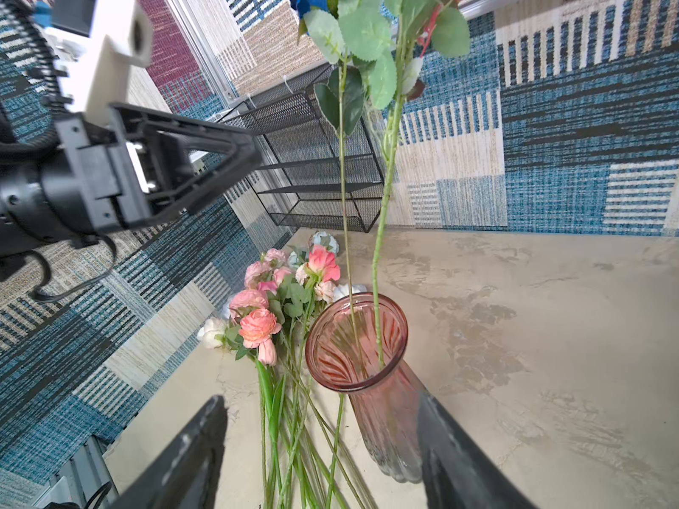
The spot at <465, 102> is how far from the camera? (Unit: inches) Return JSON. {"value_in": 20.3}
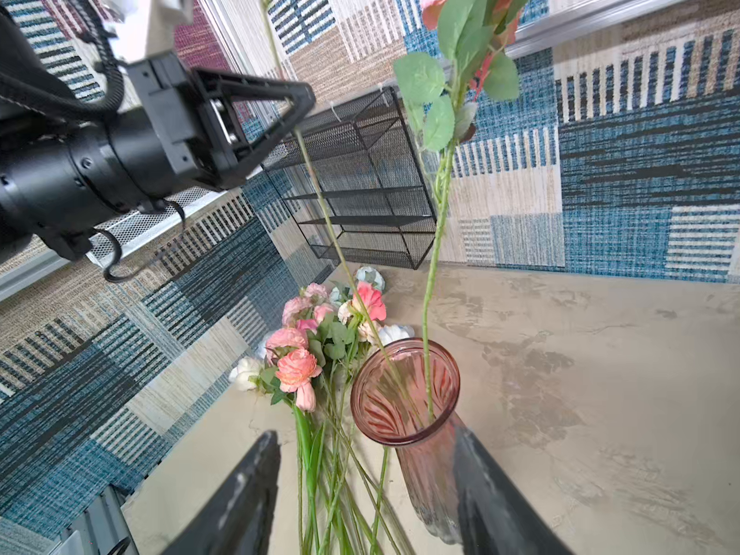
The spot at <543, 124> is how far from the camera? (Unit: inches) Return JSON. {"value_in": 19.5}
